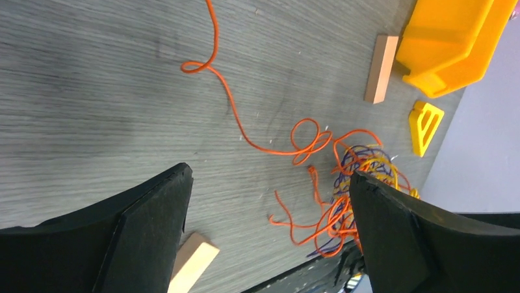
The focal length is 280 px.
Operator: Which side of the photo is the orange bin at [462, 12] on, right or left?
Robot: right
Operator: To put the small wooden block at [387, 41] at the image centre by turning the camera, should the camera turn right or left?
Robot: right
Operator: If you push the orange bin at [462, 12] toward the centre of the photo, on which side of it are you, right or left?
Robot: right
